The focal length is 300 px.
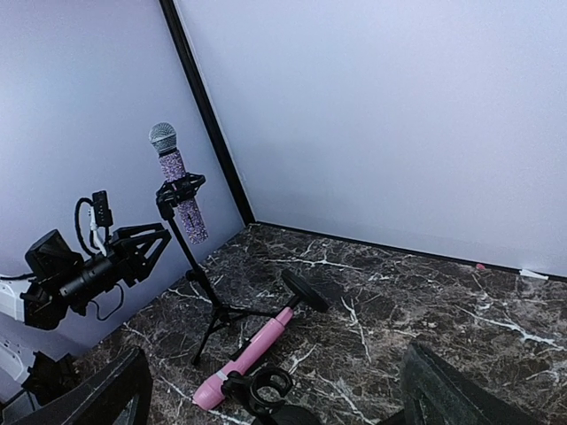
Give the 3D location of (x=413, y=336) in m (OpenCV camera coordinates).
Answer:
(0.231, 0.205, 0.446)

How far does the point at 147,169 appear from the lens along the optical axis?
2.586 feet

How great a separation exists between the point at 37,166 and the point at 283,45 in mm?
645

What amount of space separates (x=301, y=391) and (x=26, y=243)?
0.700 metres

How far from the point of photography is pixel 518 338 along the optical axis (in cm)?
34.8

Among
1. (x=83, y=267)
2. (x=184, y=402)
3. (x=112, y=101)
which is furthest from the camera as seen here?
(x=112, y=101)

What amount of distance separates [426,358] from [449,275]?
1.777ft

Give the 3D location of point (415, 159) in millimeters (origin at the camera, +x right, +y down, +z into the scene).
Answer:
(270, -104, 540)

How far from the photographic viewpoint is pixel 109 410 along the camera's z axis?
0.214 feet

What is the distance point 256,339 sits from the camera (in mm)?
486

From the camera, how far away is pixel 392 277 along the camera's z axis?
585mm

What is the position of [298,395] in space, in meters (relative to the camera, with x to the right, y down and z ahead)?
(0.036, 0.287, 0.421)

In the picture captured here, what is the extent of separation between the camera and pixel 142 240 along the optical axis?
0.418 metres

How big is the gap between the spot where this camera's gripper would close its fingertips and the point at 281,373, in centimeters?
18.6

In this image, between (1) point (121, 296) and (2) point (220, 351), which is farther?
(1) point (121, 296)

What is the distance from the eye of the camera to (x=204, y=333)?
23.97 inches

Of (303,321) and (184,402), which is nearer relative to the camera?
(184,402)

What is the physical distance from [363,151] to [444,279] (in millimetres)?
310

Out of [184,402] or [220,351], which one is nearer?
[184,402]

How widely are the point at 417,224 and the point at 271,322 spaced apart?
0.371 metres

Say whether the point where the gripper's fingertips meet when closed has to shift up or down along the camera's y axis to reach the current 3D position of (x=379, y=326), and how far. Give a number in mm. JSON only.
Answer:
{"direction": "down", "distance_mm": 147}

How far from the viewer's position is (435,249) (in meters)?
0.603

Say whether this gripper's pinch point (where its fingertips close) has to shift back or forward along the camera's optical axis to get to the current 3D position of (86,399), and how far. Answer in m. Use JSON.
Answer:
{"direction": "back", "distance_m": 0.036}

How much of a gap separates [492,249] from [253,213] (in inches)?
28.88

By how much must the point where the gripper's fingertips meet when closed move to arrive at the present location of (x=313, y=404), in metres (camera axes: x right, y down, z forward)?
(0.057, 0.239, 0.305)

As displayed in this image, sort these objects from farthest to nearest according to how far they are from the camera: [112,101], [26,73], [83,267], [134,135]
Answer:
[134,135] > [112,101] > [26,73] > [83,267]

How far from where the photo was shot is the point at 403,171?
0.572m
